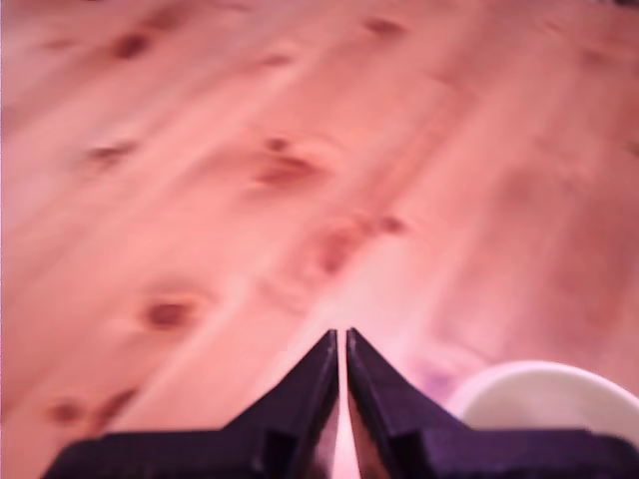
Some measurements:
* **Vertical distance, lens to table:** 0.231 m.
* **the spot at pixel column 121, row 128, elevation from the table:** 0.000 m.
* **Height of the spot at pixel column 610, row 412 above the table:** 0.068 m.
